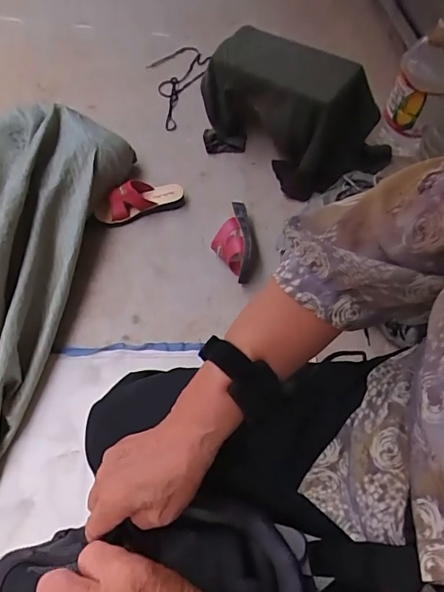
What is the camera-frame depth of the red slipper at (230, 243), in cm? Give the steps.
Edge pixels: (240, 202), (240, 284)
Actual span across the view ≈ 20.0 cm
Span in pixels = 284 − 202 = 82 px
Focal length ≈ 450 px
Distance from the camera = focal length × actual span ÷ span in pixels = 450 × 20.0 ÷ 82 = 109.8 cm
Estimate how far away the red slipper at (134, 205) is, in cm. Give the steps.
Edge pixels: (94, 215), (182, 188)
Actual span across the view ≈ 24.2 cm
Span in pixels = √((182 − 94)² + (215 − 188)²) = 92 px
Distance from the camera = focal length × actual span ÷ span in pixels = 450 × 24.2 ÷ 92 = 118.4 cm
